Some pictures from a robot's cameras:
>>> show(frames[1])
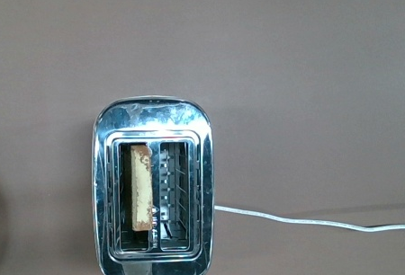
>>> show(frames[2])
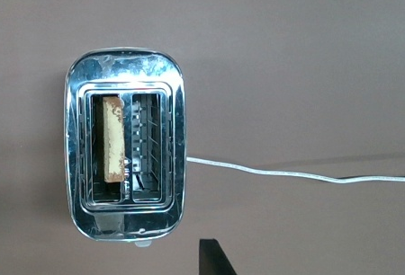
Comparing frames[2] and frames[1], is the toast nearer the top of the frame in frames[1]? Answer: No.
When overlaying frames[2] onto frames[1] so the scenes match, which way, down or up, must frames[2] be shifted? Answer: Down.
